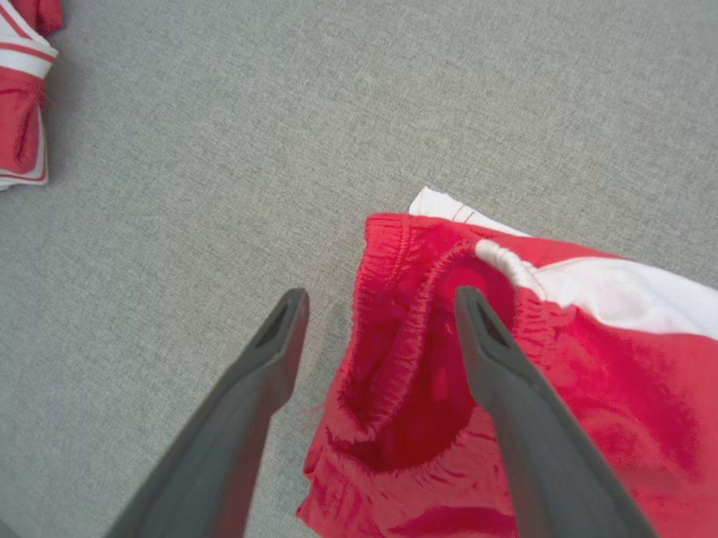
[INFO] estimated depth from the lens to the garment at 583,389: 124 mm
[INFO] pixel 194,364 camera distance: 191 mm
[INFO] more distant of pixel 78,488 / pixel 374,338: pixel 78,488
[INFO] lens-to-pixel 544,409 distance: 68 mm
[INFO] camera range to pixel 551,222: 174 mm
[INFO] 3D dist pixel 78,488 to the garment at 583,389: 261 mm
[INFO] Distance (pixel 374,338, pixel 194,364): 107 mm
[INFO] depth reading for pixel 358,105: 194 mm
